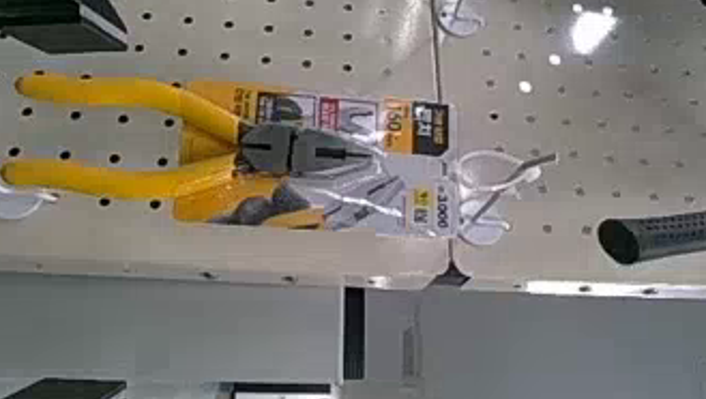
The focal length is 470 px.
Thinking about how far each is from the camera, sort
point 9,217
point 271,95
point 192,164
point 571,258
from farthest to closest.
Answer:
point 571,258, point 9,217, point 271,95, point 192,164

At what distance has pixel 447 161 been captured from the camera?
0.762 feet

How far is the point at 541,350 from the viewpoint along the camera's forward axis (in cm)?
94.1

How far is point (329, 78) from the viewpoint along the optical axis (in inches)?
13.28

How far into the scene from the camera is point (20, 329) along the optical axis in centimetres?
27.3

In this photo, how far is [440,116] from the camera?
9.37 inches

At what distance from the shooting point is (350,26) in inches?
14.14

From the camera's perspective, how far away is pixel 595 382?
36.69 inches

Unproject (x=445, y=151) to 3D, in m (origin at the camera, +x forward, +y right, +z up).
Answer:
(0.234, 0.046, 0.024)

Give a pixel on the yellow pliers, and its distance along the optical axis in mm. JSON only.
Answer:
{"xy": [157, 181], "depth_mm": 196}

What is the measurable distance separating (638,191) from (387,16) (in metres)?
0.230

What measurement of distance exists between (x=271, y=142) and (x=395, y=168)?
61 millimetres

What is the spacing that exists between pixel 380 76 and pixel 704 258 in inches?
10.39

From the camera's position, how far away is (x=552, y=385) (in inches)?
36.05

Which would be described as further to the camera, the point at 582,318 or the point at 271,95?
the point at 582,318

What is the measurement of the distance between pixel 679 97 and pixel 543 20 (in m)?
0.126

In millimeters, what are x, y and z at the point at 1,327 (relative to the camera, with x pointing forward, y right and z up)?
(273, -211, -77)

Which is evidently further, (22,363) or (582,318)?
(582,318)
